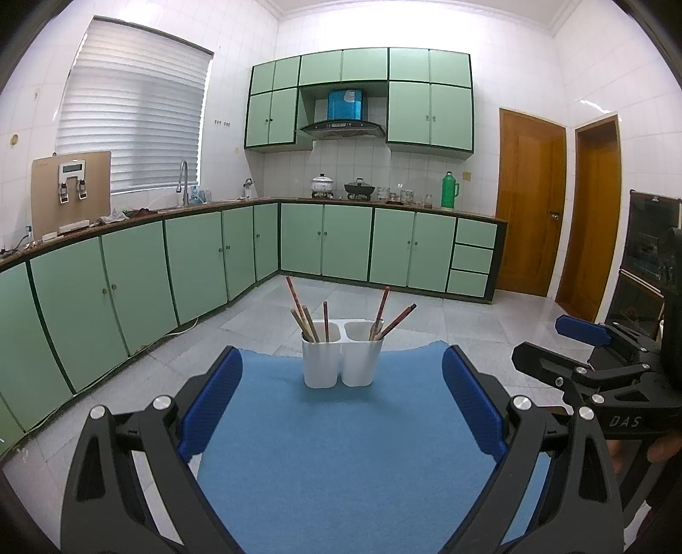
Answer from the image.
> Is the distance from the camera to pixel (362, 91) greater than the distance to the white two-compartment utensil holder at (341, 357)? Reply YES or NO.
YES
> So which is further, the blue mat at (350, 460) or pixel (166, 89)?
pixel (166, 89)
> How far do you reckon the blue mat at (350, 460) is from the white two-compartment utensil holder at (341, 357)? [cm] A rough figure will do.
20 cm
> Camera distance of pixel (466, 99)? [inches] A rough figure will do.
69 in
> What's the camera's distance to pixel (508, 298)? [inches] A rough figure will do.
93 in
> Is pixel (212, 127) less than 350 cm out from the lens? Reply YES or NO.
YES
